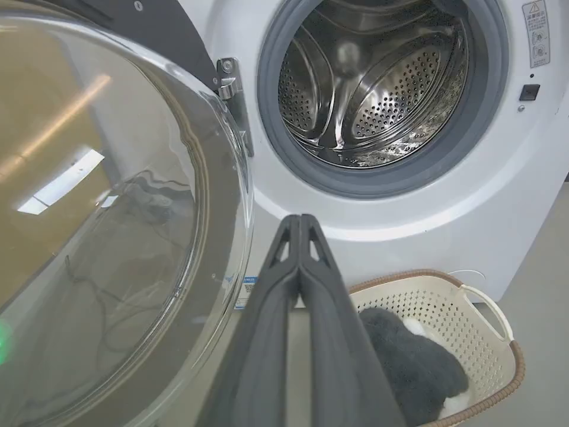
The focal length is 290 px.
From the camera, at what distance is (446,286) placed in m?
0.534

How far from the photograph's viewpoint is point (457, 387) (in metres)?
0.413

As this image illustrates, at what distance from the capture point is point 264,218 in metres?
0.505

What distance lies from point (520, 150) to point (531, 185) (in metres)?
0.065

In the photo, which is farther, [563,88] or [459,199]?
[459,199]

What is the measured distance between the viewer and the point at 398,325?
51.8cm

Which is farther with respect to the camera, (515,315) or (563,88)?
(515,315)

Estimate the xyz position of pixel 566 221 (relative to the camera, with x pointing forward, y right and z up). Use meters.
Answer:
(0.809, 0.867, -0.026)

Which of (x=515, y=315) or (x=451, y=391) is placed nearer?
(x=451, y=391)

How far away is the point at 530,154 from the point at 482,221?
0.428ft

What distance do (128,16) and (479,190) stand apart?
513 mm

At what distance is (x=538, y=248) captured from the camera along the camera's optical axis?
2.428 feet

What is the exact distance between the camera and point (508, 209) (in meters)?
0.455

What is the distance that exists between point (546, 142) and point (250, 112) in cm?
43.1

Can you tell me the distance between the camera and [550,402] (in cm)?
46.6

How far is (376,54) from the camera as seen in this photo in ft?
2.176

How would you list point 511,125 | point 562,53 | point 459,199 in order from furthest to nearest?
point 459,199 → point 511,125 → point 562,53

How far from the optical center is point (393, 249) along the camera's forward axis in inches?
20.83

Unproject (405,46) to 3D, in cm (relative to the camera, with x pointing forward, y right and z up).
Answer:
(62.7, 27.3, 38.1)

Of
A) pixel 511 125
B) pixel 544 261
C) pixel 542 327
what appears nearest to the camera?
pixel 511 125

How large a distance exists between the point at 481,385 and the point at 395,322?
0.544 feet

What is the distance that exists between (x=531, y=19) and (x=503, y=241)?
35.6cm

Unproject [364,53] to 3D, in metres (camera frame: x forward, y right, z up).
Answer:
(0.677, 0.193, 0.388)
